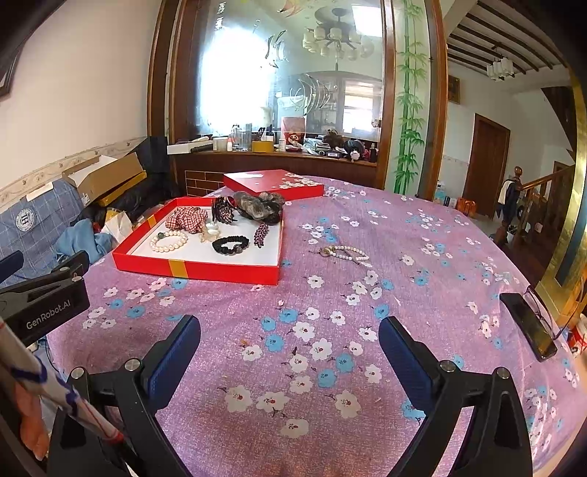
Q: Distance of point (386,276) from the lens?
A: Approximately 32.0cm.
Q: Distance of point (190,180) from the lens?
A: Approximately 124.1cm.
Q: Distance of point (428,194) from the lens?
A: Approximately 87.6cm.
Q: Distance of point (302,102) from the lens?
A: Approximately 98.9cm.
